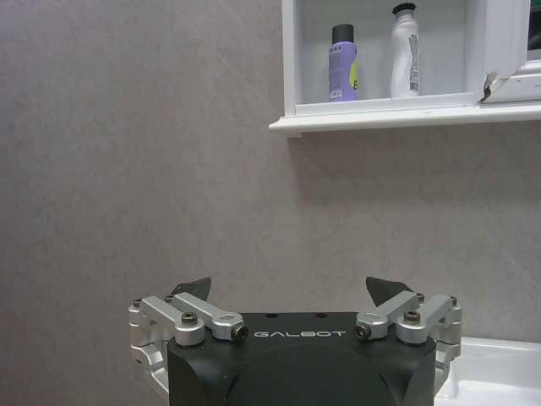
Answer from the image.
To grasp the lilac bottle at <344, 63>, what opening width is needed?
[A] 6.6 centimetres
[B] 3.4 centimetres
B
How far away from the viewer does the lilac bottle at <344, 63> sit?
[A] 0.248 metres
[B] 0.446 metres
B
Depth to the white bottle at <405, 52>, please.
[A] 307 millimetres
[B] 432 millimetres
B
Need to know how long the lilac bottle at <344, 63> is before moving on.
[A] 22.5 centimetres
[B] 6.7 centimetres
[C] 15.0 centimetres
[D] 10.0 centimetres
D
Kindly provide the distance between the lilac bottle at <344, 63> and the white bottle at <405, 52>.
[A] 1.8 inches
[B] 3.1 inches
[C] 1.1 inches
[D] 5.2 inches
B
